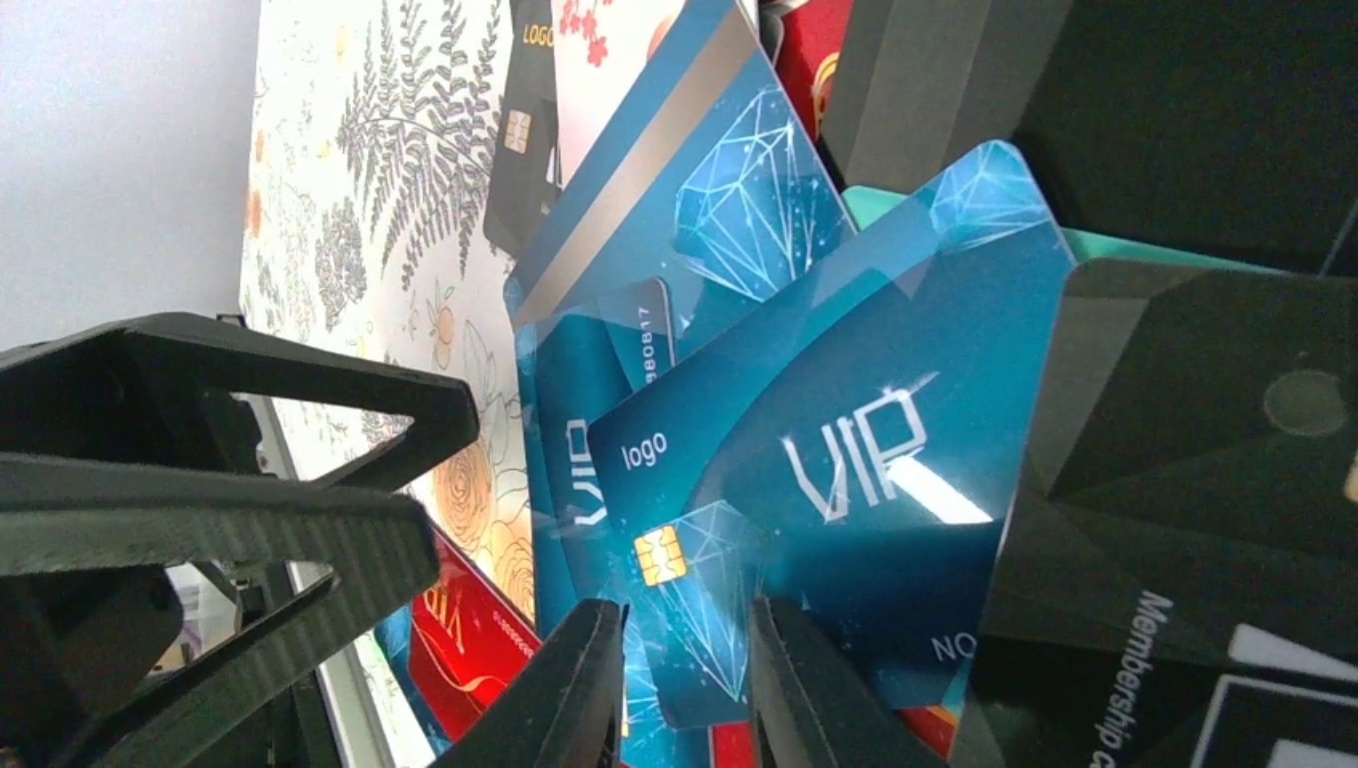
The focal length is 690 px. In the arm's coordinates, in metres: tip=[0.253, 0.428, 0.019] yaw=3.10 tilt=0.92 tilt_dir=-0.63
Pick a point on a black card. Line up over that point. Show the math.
Black card: pixel (1166, 656)
Where the gripper would land: (738, 621)
Offset right in the image ~ 0.054 m
Offset up in the image ~ 0.009 m (as if seen from straight overhead; perspective puts the point's pixel below the landing spot)
Image right, in the arm's axes = (cos(yaw), sin(yaw)) = (cos(3.10), sin(3.10)) = (-0.999, 0.042)
Image up, in the arm's axes = (-sin(yaw), cos(yaw)) = (-0.042, -0.999)
Move = offset right * image right + offset up * image up = 0.054 * (-0.999, 0.042) + 0.009 * (-0.042, -0.999) = (-0.054, -0.007) m
Target = tip + move = (0.253, 0.428) + (-0.054, -0.007) = (0.199, 0.421) m
Distance to move = sqrt((-0.054)**2 + (-0.007)**2) = 0.054 m
Lined up to begin with (within 0.02 m)? 0.054 >= 0.02, so no
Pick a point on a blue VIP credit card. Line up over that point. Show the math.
Blue VIP credit card: pixel (807, 463)
Where the gripper would land: (738, 621)
Offset right in the image ~ 0.014 m
Offset up in the image ~ 0.024 m
Image right, in the arm's axes = (cos(yaw), sin(yaw)) = (cos(3.10), sin(3.10)) = (-0.999, 0.042)
Image up, in the arm's axes = (-sin(yaw), cos(yaw)) = (-0.042, -0.999)
Move = offset right * image right + offset up * image up = 0.014 * (-0.999, 0.042) + 0.024 * (-0.042, -0.999) = (-0.015, -0.023) m
Target = tip + move = (0.253, 0.428) + (-0.015, -0.023) = (0.238, 0.405) m
Distance to move = sqrt((-0.015)**2 + (-0.023)**2) = 0.027 m
Lined up to begin with (within 0.02 m)? 0.027 >= 0.02, so no
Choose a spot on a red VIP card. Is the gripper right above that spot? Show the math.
Red VIP card: pixel (473, 644)
Where the gripper would land: (738, 621)
Offset right in the image ~ -0.102 m
Offset up in the image ~ -0.030 m
Image right, in the arm's axes = (cos(yaw), sin(yaw)) = (cos(3.10), sin(3.10)) = (-0.999, 0.042)
Image up, in the arm's axes = (-sin(yaw), cos(yaw)) = (-0.042, -0.999)
Move = offset right * image right + offset up * image up = -0.102 * (-0.999, 0.042) + (-0.030) * (-0.042, -0.999) = (0.103, 0.026) m
Target = tip + move = (0.253, 0.428) + (0.103, 0.026) = (0.356, 0.454) m
Distance to move = sqrt(0.103**2 + 0.026**2) = 0.106 m
Lined up (within 0.02 m)? 0.106 >= 0.02, so no
